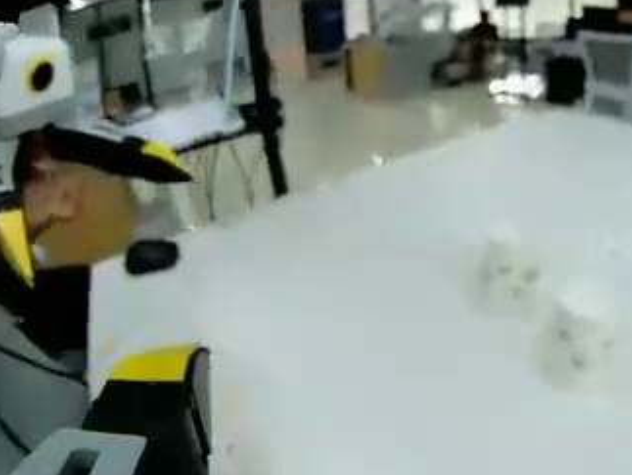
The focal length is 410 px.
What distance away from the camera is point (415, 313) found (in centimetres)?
41.7

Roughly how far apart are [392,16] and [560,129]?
482.1 centimetres

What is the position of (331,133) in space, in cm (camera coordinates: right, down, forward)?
(14.3, -105.3, 419.0)

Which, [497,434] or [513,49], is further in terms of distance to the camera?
[513,49]

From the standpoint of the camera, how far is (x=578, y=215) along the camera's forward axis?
0.505 m

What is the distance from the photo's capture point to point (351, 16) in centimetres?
520.7

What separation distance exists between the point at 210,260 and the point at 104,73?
592.6 cm

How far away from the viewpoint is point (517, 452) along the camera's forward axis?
9.85 inches

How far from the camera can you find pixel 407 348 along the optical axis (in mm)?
377

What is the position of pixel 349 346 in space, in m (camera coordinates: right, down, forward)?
(0.028, 0.107, 0.398)

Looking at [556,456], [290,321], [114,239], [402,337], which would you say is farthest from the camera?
[114,239]

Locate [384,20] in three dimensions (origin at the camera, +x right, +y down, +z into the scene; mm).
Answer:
(781, -2845, 4909)

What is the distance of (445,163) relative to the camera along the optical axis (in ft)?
2.557

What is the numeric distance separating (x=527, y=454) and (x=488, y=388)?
0.074m

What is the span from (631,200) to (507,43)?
539.2cm

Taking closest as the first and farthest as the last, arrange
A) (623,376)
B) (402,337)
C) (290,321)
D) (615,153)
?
(623,376)
(402,337)
(290,321)
(615,153)

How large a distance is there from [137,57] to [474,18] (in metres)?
4.913

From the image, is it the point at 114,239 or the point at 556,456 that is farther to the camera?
the point at 114,239

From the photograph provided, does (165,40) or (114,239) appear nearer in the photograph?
(114,239)

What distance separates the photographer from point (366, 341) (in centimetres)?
39.9

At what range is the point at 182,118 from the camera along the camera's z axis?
838mm

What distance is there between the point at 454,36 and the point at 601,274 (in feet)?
17.839

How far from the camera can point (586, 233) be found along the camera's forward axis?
1.515 ft
